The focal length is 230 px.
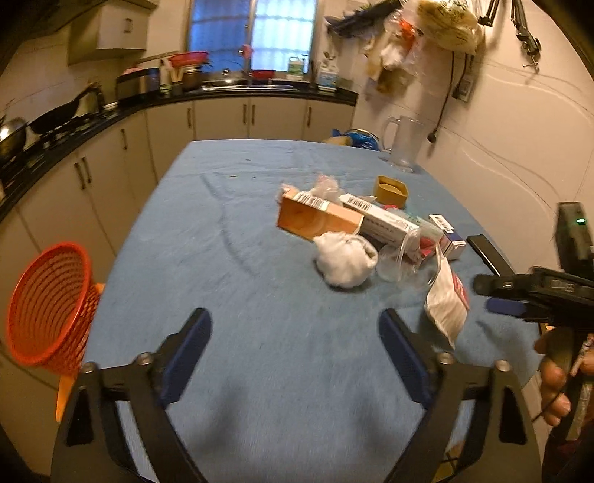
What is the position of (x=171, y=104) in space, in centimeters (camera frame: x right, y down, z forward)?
(-80.6, -92.7, 110.3)

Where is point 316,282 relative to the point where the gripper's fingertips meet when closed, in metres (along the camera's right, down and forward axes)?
(0.023, 0.004, 0.118)

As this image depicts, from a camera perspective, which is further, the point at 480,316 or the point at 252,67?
the point at 252,67

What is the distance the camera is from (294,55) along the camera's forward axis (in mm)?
1504

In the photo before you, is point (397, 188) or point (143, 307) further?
point (397, 188)

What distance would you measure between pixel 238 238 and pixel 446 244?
12.05 inches

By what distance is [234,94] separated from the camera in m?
1.163

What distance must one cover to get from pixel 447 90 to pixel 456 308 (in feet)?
2.626

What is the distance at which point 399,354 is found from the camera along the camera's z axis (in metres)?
0.082

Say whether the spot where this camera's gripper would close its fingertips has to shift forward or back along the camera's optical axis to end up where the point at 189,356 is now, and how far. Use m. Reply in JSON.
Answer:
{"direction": "back", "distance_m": 0.052}

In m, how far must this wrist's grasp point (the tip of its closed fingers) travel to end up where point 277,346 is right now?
0.080

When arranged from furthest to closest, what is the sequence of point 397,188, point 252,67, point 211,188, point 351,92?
point 252,67
point 351,92
point 397,188
point 211,188

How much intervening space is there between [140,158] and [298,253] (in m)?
1.468

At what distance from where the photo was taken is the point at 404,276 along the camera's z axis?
271mm

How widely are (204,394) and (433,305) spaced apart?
220mm

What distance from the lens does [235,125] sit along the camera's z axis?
130.9 cm

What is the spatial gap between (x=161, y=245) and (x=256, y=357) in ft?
0.612

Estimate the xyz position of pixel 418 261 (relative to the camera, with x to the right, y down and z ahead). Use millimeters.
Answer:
(161, 18, 267)

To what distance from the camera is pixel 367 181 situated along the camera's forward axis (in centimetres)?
46.7

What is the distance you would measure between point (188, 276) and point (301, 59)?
2.035 meters

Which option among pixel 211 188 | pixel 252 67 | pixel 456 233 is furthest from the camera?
pixel 252 67

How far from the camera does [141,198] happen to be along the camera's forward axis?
1.248 m

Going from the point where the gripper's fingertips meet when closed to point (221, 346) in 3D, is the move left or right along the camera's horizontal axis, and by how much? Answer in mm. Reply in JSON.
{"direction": "left", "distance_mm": 65}

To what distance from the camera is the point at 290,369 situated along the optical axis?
174 mm

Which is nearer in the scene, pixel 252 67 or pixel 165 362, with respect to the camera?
pixel 165 362

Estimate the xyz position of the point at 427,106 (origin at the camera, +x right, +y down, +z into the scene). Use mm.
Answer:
(533, -570, 673)

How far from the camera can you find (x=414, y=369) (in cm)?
6.9
